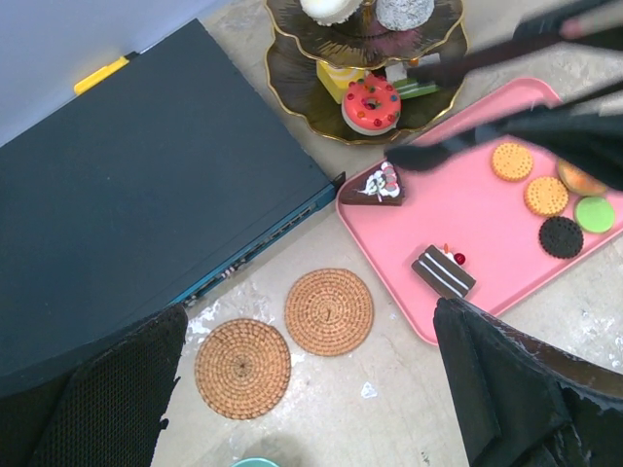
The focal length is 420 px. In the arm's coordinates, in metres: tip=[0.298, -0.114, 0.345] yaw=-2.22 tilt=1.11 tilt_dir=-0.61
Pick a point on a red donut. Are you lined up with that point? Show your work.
Red donut: at (371, 102)
Spot straight below the gripper: (351, 340)
Error right in the picture ~ 0.026 m
Error up in the picture ~ 0.260 m
Picture right, in the arm's axes = (cos(yaw), sin(yaw)) = (cos(-2.22), sin(-2.22)) = (-0.605, -0.797)
Picture up, in the arm's axes = (-sin(yaw), cos(yaw)) = (0.797, -0.605)
Move = error right * picture right + error up * picture up = 0.026 * (-0.605, -0.797) + 0.260 * (0.797, -0.605) = (0.191, -0.178) m
New position = tip + move = (0.298, -0.114) + (0.191, -0.178) = (0.489, -0.292) m
Distance to move = sqrt(0.191**2 + (-0.178)**2) = 0.261 m
Lined up (within 0.02 m)? 0.261 >= 0.02, so no
